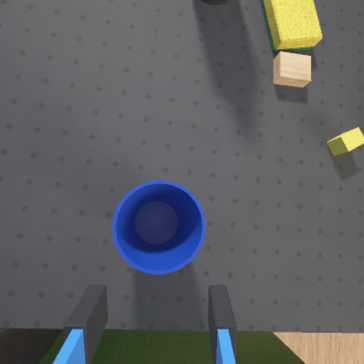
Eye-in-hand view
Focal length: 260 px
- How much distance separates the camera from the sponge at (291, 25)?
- Approximately 32.2 centimetres.
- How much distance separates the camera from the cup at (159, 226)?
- Approximately 29.2 centimetres.
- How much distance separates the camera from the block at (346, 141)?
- Approximately 31.2 centimetres.
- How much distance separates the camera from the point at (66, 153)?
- Approximately 29.2 centimetres.
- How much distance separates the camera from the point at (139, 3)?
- Approximately 32.5 centimetres.
